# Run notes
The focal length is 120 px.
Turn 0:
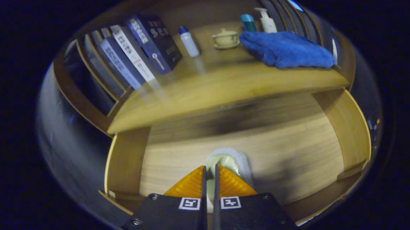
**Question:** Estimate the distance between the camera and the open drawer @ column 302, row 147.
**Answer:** 0.165 metres

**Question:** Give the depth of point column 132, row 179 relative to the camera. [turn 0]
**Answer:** 0.214 metres

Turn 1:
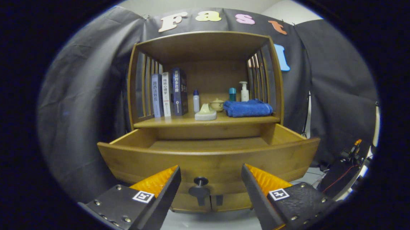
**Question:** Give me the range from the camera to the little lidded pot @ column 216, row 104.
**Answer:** 0.594 metres

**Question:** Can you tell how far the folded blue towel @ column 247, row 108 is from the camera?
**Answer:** 0.404 metres

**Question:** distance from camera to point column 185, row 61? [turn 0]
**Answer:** 0.325 metres

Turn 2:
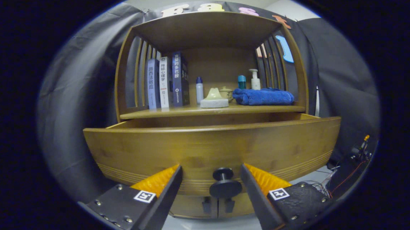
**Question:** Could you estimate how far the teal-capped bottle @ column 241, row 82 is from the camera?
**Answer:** 0.496 metres

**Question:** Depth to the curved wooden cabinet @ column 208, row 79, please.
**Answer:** 0.595 metres

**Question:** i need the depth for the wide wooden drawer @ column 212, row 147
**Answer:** 0.138 metres

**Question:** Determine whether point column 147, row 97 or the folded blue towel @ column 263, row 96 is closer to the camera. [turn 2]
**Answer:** the folded blue towel @ column 263, row 96

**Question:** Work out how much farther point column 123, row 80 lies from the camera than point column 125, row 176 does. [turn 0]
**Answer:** 0.079 metres

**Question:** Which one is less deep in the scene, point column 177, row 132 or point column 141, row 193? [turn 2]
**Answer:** point column 141, row 193

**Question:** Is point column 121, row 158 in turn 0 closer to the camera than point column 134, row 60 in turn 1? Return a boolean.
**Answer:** true

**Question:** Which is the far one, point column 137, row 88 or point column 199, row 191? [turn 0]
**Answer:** point column 137, row 88

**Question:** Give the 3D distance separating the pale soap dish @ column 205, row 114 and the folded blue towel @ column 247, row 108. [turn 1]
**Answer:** 0.154 metres

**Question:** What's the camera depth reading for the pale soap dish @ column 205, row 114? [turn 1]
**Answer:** 0.390 metres

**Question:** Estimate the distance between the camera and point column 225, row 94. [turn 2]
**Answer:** 0.488 metres

